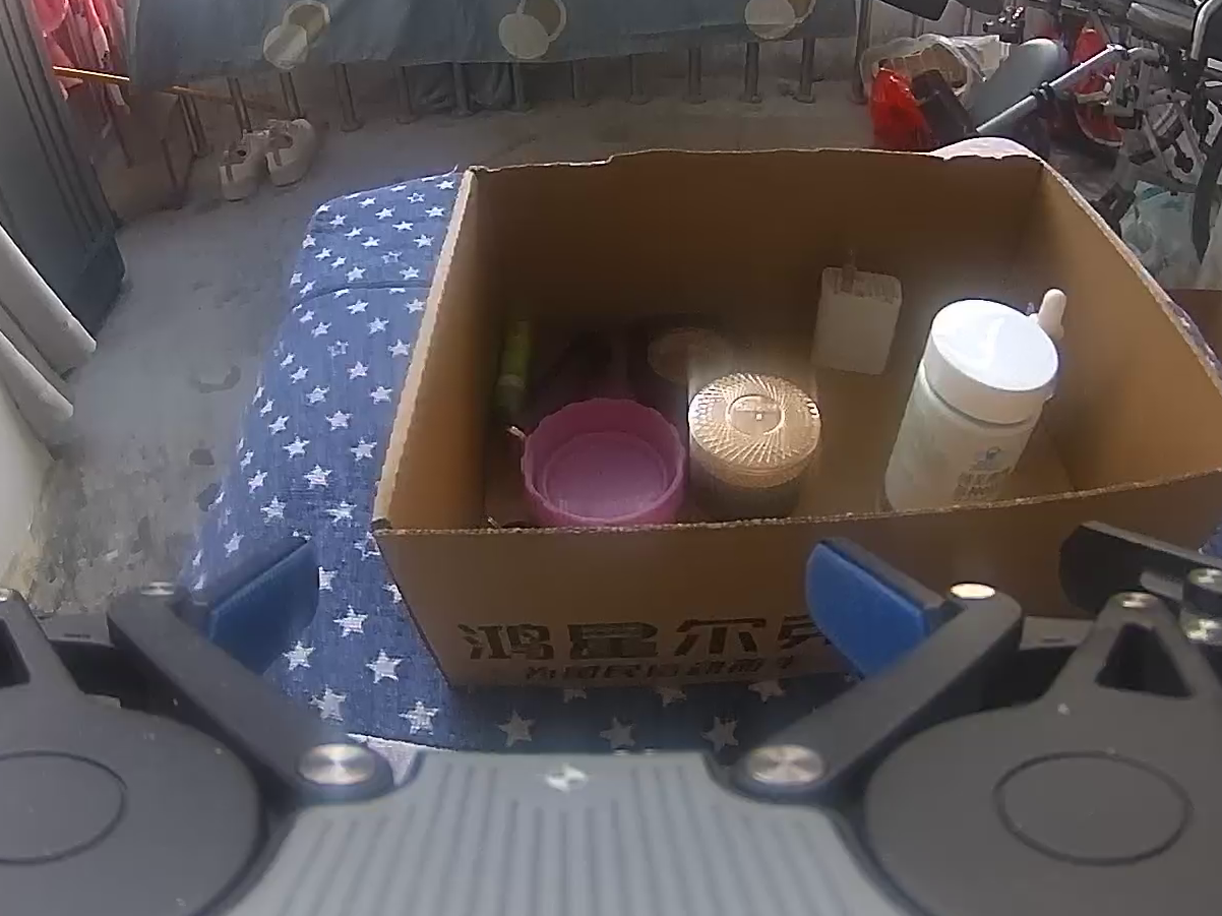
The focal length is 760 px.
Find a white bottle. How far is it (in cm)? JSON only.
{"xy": [988, 368], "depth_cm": 24.8}
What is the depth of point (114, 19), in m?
1.673
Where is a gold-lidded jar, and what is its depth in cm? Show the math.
Position in the image: (756, 428)
Endpoints: (689, 444), (817, 444)
Apparent size = 817 - 689 = 128 px
Real size: about 5.6 cm
Depth = focal length * real size / apparent size = 760 * 5.6 / 128 = 33.2 cm
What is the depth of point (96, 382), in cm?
124.3
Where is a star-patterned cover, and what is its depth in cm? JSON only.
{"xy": [304, 470], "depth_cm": 38.2}
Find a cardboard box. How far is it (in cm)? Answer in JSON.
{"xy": [1146, 442], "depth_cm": 27.3}
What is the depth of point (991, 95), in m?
1.154
